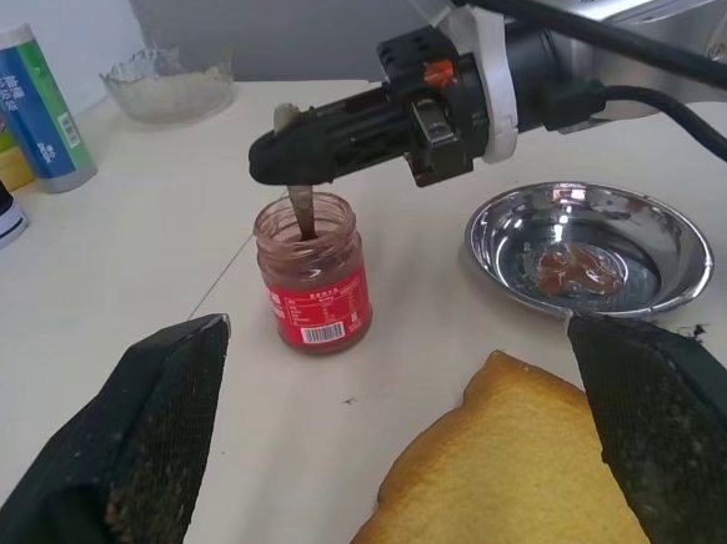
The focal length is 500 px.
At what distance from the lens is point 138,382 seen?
0.221ft

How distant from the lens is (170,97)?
52.7cm

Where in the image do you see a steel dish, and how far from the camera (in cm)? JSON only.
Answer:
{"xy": [590, 247], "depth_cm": 31.2}

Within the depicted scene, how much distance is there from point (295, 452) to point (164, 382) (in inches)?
6.92

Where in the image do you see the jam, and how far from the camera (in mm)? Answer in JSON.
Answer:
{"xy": [315, 288], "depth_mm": 237}

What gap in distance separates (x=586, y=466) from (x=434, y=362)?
0.300 ft

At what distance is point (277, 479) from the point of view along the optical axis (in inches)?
8.63

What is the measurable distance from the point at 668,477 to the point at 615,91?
6.54 inches

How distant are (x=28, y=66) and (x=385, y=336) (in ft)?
1.232

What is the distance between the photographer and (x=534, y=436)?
0.658 ft

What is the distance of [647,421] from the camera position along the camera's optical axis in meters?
0.074

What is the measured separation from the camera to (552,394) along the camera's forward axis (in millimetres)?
214

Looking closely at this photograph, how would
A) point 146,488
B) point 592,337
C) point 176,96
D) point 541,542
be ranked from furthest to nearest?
point 176,96, point 541,542, point 592,337, point 146,488

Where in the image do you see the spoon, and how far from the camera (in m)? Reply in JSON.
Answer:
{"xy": [299, 212], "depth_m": 0.240}

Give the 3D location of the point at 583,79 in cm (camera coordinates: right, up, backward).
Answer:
(8.4, 7.4, -19.0)

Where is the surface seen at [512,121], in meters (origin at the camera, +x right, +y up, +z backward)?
(0.058, 0.058, -0.191)

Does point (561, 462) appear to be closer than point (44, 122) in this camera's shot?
Yes

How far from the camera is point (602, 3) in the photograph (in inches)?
7.25

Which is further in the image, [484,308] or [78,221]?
[78,221]

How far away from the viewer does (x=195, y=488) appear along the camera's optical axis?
3.02 inches
